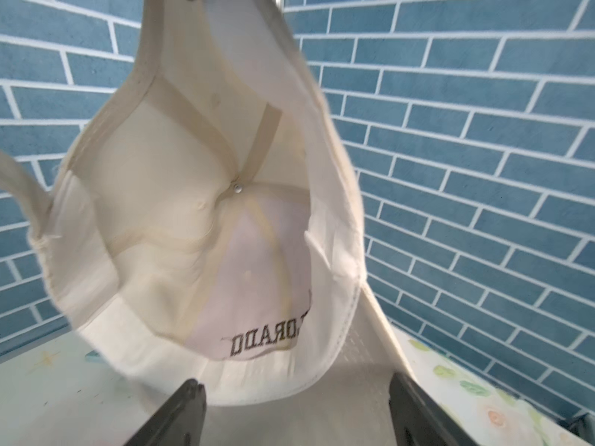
Estimate how far from the lens pixel [502, 275] is. 418 mm.
Estimate how far pixel [413, 168] lies from pixel [498, 287] in the physical scene. 240 mm.
Can you tell how far pixel [413, 168] is from the camera? 460 mm.
Distance of pixel [562, 367] from the lens? 397 mm.
camera to pixel [396, 65] distance pls 438 mm.
Which one is closer to the lens, pixel [497, 217] or pixel [348, 38], in this image? Pixel [497, 217].
Give me the range from the camera to pixel [498, 287]. 426 mm.
